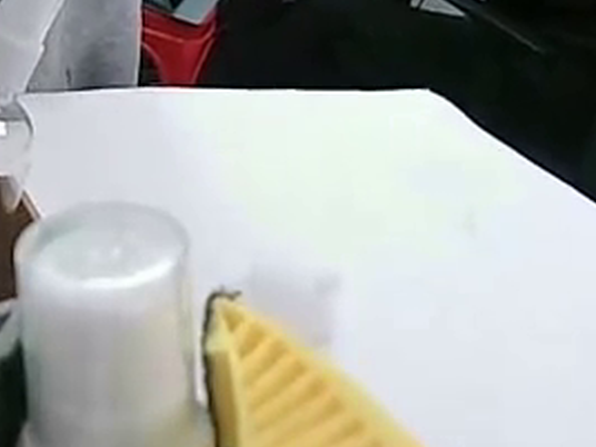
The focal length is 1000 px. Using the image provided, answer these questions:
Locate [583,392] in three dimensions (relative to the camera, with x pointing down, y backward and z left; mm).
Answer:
(75, -490, -126)

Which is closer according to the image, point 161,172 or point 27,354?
point 27,354

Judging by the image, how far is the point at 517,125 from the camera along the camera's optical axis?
175.9 centimetres

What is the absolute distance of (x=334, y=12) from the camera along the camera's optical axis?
5.939ft

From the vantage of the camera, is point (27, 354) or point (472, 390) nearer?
point (27, 354)

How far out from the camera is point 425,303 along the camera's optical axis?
510mm

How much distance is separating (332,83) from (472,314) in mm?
1346

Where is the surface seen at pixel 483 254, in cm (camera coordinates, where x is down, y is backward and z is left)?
(1.6, -57.7, -10.0)

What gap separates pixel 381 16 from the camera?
1.78 m

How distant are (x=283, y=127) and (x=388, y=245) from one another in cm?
12.5

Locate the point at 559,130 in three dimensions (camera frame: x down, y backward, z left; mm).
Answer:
(-158, -1742, -427)

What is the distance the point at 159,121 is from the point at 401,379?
220mm

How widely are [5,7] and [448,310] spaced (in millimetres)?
285

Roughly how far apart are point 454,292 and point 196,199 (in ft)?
0.45

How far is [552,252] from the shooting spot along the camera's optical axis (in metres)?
0.61

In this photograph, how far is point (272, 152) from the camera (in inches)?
23.54

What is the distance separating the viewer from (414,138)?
0.70m

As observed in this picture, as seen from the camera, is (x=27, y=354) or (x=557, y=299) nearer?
(x=27, y=354)

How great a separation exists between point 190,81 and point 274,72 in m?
0.28

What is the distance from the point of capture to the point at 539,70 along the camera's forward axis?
170.0 centimetres

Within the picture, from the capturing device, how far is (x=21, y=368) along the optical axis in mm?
119
